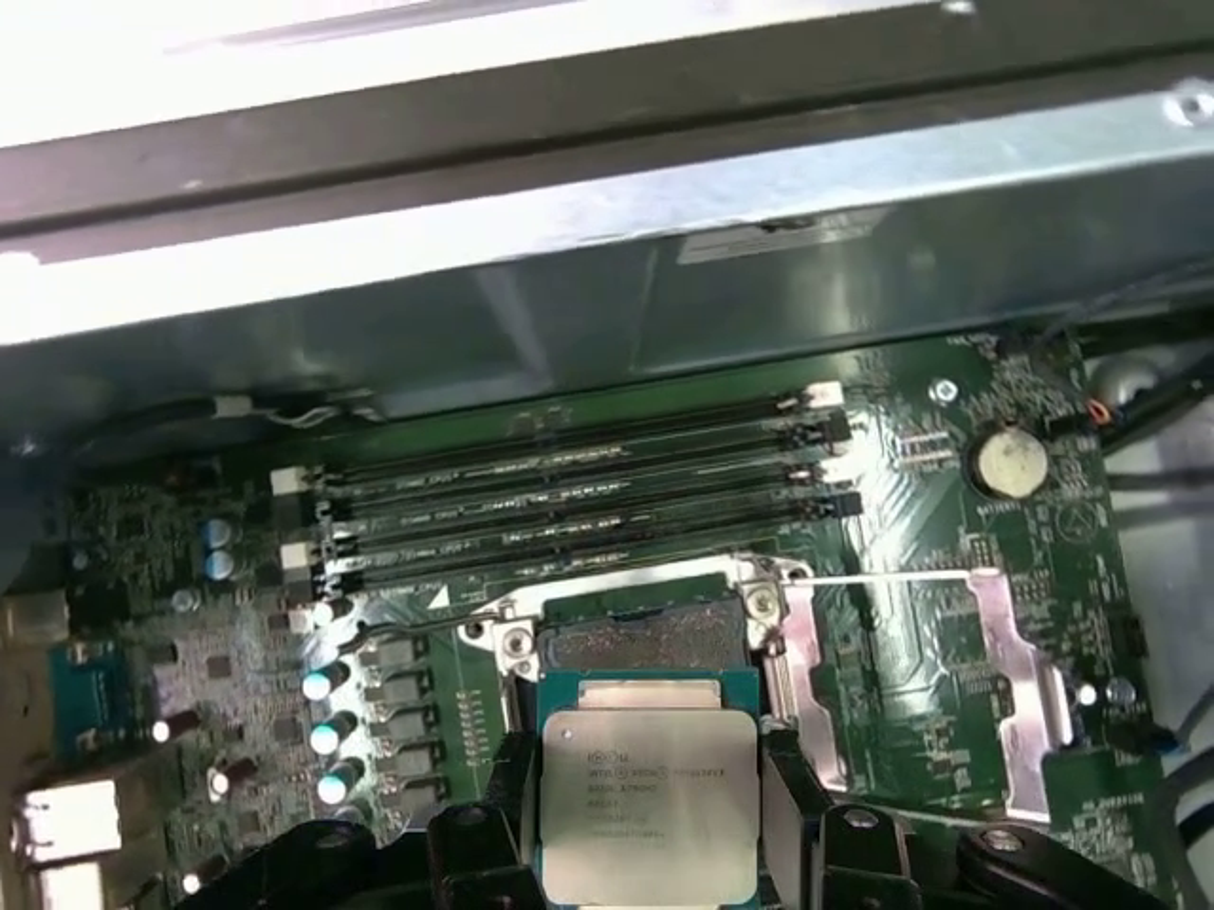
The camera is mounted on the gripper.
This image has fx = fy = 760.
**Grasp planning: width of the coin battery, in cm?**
2.3 centimetres

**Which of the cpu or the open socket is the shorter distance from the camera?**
The cpu

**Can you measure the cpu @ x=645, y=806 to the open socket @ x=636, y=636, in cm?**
6.9 centimetres

